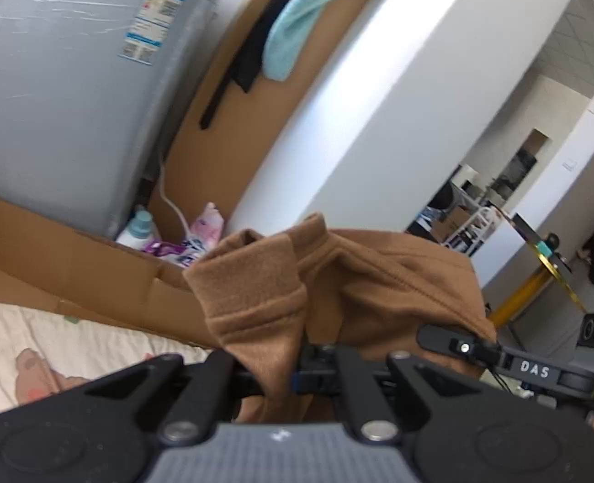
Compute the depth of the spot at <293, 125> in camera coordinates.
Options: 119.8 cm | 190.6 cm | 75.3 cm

75.3 cm

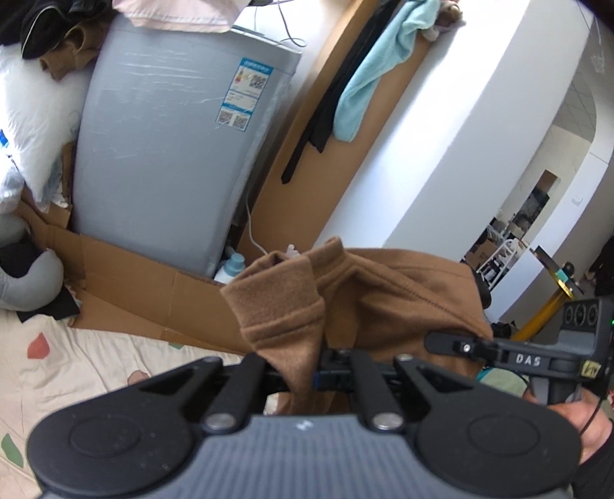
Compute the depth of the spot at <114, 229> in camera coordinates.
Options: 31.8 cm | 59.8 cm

59.8 cm

